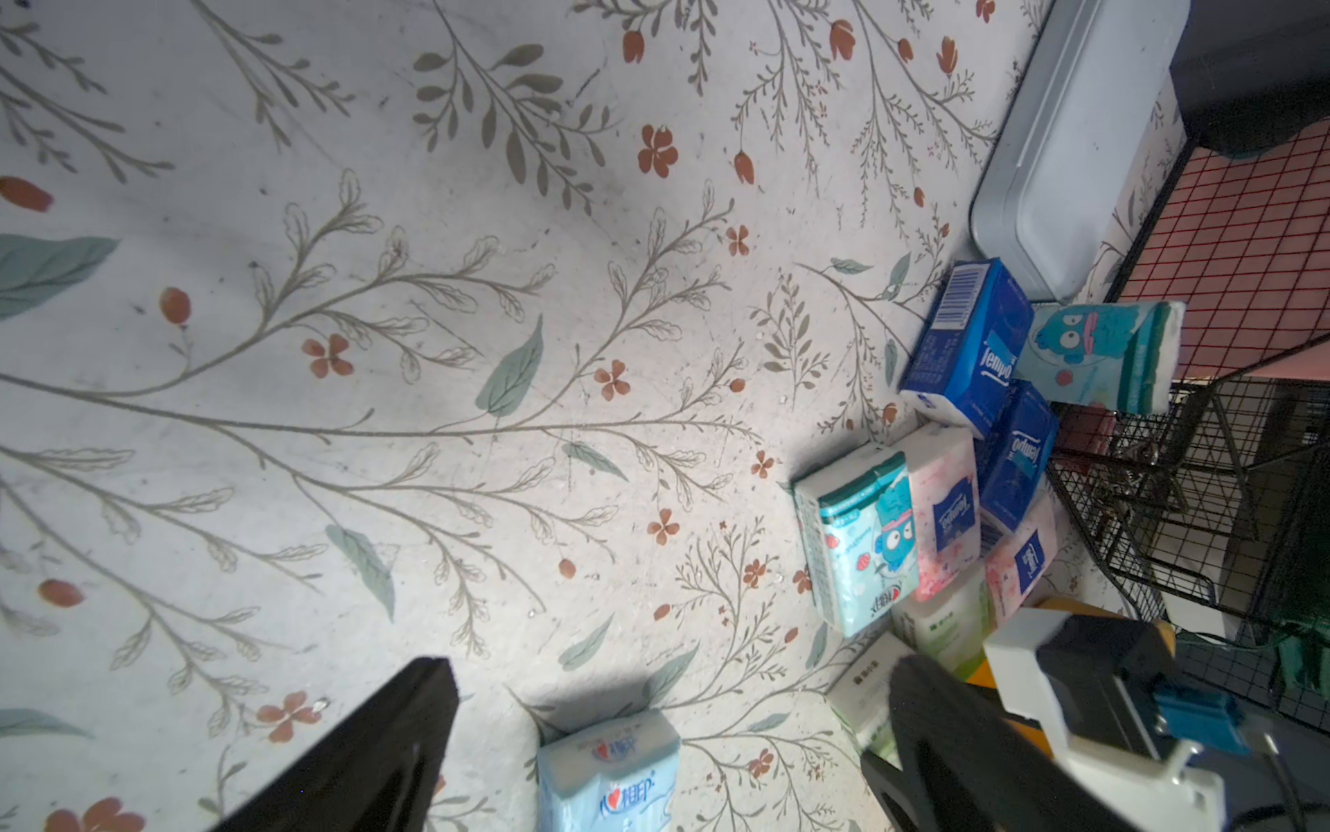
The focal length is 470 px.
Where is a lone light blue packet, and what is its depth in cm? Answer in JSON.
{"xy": [607, 778], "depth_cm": 16.6}
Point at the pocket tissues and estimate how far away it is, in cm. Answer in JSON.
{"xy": [944, 505], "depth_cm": 23.7}
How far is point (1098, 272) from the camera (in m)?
0.341
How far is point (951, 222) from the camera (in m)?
0.253
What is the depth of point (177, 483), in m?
0.122
